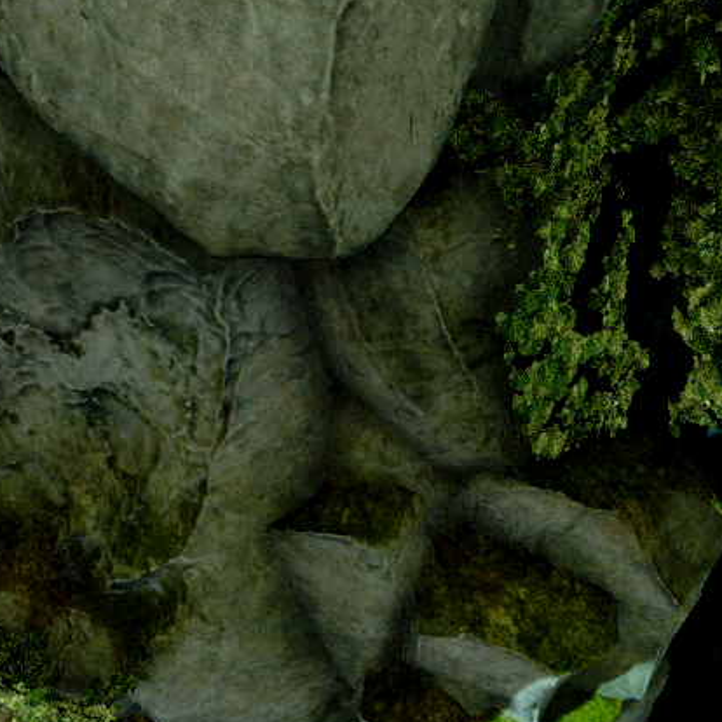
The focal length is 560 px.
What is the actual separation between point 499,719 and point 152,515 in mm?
3750

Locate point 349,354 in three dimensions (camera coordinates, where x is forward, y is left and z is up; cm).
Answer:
(463, 9, 6)

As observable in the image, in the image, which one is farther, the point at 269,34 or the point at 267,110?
the point at 267,110

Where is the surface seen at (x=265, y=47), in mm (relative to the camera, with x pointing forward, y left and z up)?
(2517, 436, 1444)

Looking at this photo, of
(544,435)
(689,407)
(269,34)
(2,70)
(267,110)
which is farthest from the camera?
(689,407)

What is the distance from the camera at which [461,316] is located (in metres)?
4.41

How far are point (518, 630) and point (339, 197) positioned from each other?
3.94 m

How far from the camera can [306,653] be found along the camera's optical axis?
5796mm

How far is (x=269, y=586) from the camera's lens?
5.45 m

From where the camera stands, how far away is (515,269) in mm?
4679

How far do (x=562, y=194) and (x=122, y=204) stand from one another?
3.42 metres

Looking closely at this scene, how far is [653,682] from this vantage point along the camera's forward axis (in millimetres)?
6230

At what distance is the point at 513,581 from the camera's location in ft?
16.8

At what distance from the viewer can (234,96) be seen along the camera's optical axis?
2.71 meters

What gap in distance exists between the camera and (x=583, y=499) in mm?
4849

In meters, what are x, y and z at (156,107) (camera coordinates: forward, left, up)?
(2.83, 1.05, 1.31)

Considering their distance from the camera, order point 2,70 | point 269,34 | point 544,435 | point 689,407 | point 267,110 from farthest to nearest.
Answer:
point 689,407
point 544,435
point 2,70
point 267,110
point 269,34

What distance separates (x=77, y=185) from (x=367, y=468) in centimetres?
323

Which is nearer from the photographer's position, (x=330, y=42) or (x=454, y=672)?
(x=330, y=42)

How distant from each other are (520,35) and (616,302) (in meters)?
2.55

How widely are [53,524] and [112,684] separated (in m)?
1.56

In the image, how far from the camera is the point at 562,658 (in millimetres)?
4745

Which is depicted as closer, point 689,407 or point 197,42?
point 197,42
